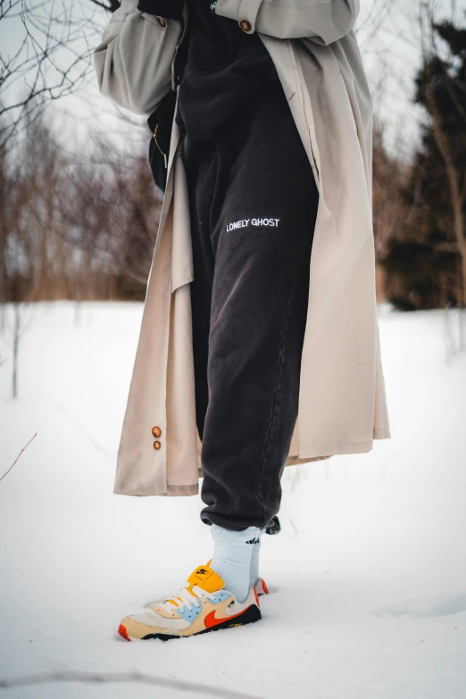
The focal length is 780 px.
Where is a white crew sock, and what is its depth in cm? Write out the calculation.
Position in the image: (234, 558)
Edges: (229, 529), (237, 601)
Span in pixels = √((237 − 229)² + (601 − 529)²) = 72 px
Real span ≈ 13.5 cm
Distance = focal length × real span / span in pixels = 780 × 13.5 / 72 = 146.2 cm
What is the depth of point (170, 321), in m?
1.659
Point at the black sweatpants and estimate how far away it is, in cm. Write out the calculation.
Position in the image: (248, 303)
Edges: (241, 528), (262, 96)
Span in pixels = √((262 − 241)² + (528 − 96)²) = 433 px
Real span ≈ 82.1 cm
Distance = focal length × real span / span in pixels = 780 × 82.1 / 433 = 147.9 cm
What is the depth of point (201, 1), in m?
1.620
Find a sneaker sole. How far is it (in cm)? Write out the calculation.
Position in the image: (227, 624)
Edges: (121, 636), (261, 617)
Span in pixels = √((261 − 121)² + (636 − 617)²) = 141 px
Real span ≈ 26.2 cm
Distance = focal length × real span / span in pixels = 780 × 26.2 / 141 = 144.9 cm
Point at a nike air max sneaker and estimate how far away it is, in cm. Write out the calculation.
Position in the image: (193, 610)
Edges: (118, 629), (257, 595)
Span in pixels = √((257 − 118)² + (629 − 595)²) = 143 px
Real span ≈ 26.0 cm
Distance = focal length × real span / span in pixels = 780 × 26.0 / 143 = 141.8 cm
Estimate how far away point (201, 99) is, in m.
1.544
